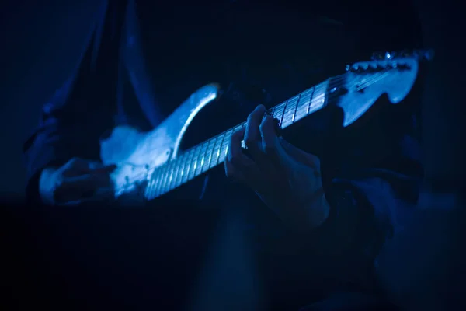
(1) How far away does the electric guitar near (177, 166) sit from the point where this was shot? Measure in inches. No need to be exact.
Solution: 37 inches
